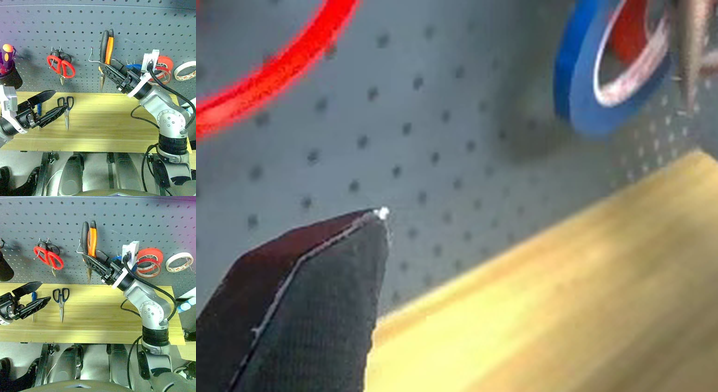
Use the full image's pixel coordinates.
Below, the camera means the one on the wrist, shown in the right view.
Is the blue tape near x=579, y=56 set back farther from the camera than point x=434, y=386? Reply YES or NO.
NO
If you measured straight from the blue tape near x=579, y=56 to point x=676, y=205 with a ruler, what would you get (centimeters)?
They're about 29.0 centimeters apart.
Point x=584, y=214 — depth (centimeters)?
Its depth is about 54.3 centimeters.
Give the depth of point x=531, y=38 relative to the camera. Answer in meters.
That's 0.365 meters.
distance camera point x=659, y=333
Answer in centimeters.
Roughly 46.2 centimeters from the viewpoint.
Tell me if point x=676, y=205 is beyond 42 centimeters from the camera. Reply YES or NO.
YES
